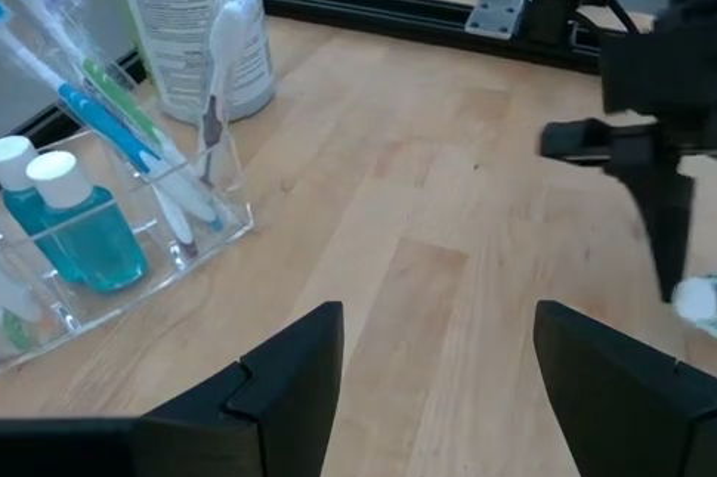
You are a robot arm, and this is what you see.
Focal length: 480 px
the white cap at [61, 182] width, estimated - 0.021 m
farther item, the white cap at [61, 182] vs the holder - the holder
